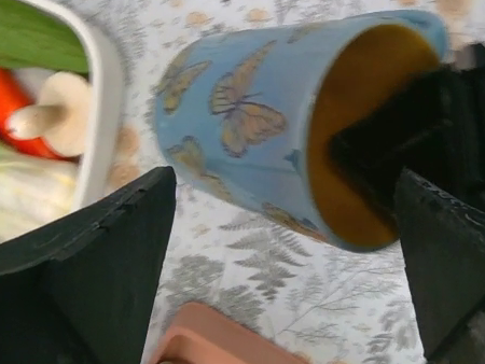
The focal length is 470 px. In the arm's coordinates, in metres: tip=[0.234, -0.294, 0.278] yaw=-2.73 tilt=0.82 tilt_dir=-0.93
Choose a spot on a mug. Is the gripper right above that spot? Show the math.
Mug: at (261, 133)
Going straight down, the gripper lands at: (282, 174)
Offset right in the picture ≈ -0.007 m
Offset up in the picture ≈ 0.013 m
Picture right, in the arm's axes = (cos(yaw), sin(yaw)) = (cos(-2.73), sin(-2.73)) = (-0.916, -0.400)
Picture up, in the arm's axes = (-sin(yaw), cos(yaw)) = (0.400, -0.916)
Move = offset right × picture right + offset up × picture up = -0.007 × (-0.916, -0.400) + 0.013 × (0.400, -0.916) = (0.012, -0.009) m
New position = tip + move = (0.234, -0.294) + (0.012, -0.009) = (0.246, -0.303) m
Distance to move = √(0.012² + (-0.009)²) = 0.015 m
Lined up (within 0.02 m)? 0.015 < 0.02, so yes
